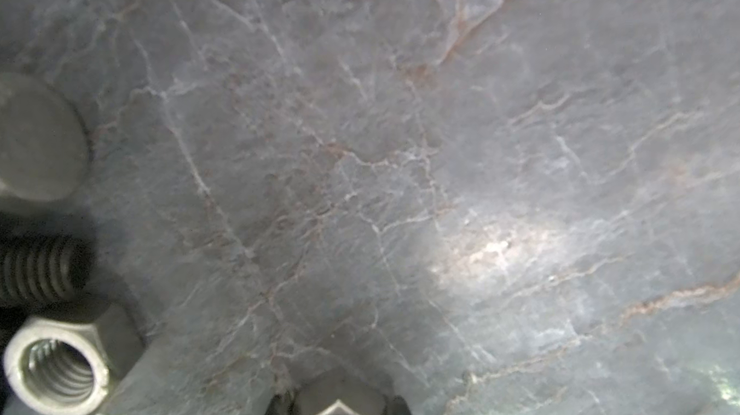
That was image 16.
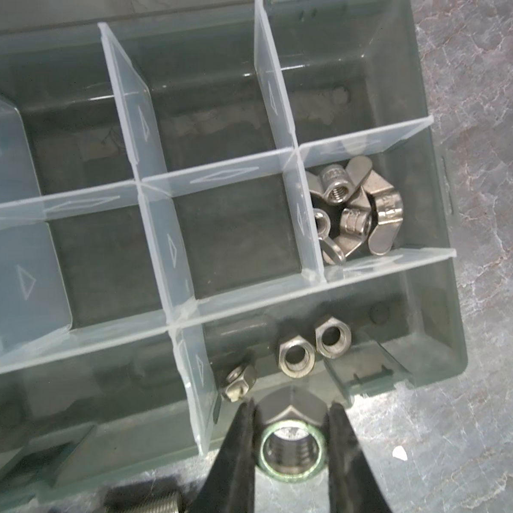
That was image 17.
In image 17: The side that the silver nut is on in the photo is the right.
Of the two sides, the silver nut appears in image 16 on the left.
